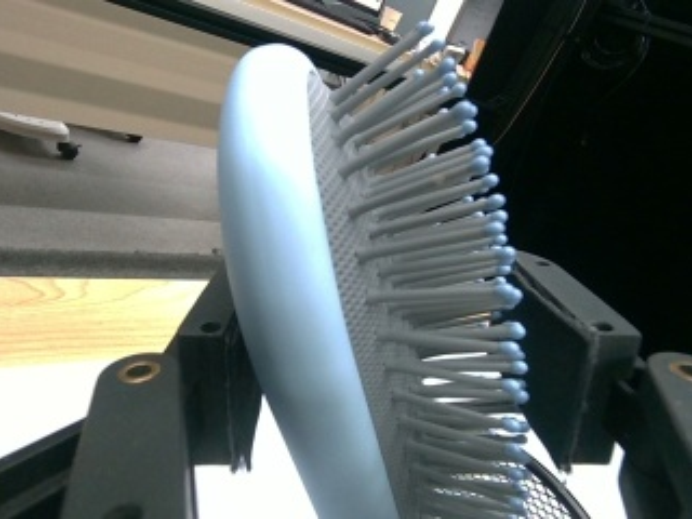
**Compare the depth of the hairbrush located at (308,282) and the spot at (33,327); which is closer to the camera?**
The hairbrush located at (308,282)

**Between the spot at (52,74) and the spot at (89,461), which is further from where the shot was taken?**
The spot at (52,74)

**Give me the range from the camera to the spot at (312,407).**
7.0 centimetres

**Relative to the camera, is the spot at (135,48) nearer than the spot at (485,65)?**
Yes

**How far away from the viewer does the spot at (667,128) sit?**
112.9 centimetres

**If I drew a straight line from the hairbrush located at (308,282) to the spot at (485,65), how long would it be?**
132.2 centimetres

